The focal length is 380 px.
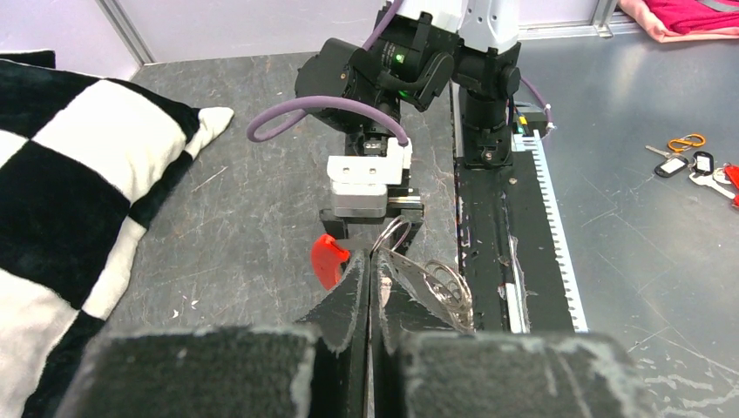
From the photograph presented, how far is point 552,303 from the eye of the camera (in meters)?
0.417

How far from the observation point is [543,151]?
0.560 m

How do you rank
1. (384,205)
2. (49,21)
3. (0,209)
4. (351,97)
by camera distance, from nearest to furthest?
(384,205) < (351,97) < (0,209) < (49,21)

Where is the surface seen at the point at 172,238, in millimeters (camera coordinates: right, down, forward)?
(-294, 41, 544)

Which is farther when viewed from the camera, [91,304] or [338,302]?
[91,304]

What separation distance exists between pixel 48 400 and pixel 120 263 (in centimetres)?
16.5

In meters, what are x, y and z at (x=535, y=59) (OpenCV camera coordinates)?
(0.301, -0.284, 0.704)

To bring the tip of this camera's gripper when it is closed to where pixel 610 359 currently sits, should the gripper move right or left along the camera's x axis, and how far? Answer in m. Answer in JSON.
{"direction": "right", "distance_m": 0.022}

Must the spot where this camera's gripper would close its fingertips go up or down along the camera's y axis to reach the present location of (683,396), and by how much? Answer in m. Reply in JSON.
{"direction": "down", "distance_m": 0.156}

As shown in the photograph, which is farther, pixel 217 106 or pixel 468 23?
pixel 217 106

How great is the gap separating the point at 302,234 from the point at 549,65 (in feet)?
1.777

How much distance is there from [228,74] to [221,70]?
0.98 inches

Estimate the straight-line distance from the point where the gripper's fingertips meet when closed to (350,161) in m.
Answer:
0.142

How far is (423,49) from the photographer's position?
344 millimetres

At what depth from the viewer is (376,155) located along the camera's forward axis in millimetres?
344

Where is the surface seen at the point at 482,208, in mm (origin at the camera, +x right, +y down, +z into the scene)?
(145, -2, 512)

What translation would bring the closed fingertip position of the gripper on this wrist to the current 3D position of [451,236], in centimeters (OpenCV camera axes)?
(10.1, 1.6, 34.1)

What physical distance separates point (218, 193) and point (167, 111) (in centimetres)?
15.0

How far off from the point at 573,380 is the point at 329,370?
0.026 metres

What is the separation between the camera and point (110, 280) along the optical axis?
474mm

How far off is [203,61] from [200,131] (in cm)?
30.7

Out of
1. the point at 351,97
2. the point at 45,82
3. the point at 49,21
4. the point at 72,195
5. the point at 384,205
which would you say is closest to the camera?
the point at 384,205

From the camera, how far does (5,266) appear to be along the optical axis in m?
0.377

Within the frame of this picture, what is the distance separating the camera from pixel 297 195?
56.6cm

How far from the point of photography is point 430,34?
1.112ft

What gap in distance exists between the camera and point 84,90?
20.12 inches
